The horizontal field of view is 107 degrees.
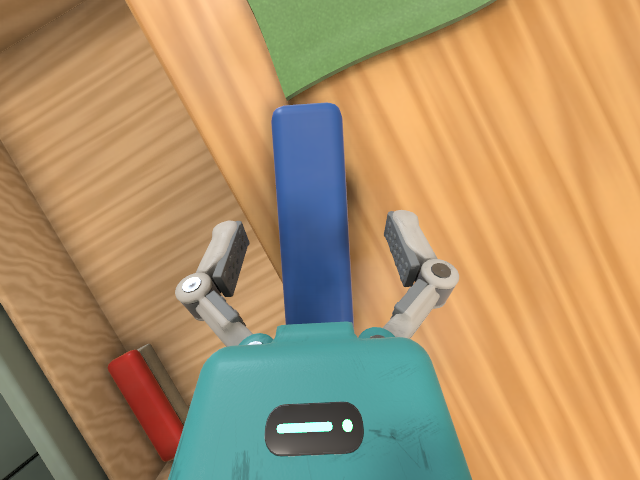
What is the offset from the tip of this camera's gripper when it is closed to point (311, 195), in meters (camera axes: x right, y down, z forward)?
(-0.002, -0.017, 0.007)

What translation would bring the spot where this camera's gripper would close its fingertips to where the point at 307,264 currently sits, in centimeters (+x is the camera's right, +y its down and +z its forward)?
(-0.4, 2.0, 0.9)

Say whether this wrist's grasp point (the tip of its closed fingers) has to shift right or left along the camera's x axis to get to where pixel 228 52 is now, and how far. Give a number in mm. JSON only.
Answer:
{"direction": "left", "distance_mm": 60}

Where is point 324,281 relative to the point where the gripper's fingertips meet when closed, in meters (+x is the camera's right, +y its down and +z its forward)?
(0.005, 0.030, 0.009)

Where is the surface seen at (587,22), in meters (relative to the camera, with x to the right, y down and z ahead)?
(0.176, -0.143, 0.155)

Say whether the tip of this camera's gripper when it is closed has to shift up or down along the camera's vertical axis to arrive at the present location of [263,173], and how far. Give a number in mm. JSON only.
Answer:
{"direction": "up", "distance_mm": 39}

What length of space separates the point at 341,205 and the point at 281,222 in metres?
0.034

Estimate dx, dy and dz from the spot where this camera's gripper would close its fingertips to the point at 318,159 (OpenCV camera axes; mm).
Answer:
(2, -36, 6)

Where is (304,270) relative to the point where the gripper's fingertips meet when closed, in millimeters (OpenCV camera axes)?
(-6, 24, 9)

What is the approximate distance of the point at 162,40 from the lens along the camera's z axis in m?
0.160

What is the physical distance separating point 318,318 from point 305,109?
4.43 inches

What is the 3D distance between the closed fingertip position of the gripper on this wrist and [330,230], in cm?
1.1

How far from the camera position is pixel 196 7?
0.159 m

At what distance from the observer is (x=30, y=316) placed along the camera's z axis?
0.845 ft

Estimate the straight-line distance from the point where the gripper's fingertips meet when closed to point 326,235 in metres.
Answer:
0.011

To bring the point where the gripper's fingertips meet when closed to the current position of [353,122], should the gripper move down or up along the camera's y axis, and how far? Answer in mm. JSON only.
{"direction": "up", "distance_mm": 73}

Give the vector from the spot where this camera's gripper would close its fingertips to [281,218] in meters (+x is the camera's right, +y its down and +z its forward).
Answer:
(-0.019, -0.005, 0.010)

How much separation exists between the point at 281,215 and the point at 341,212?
0.033m

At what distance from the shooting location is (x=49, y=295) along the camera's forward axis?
0.927 feet

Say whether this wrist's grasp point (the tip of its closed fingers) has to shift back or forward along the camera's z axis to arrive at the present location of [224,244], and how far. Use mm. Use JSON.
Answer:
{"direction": "back", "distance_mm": 18}
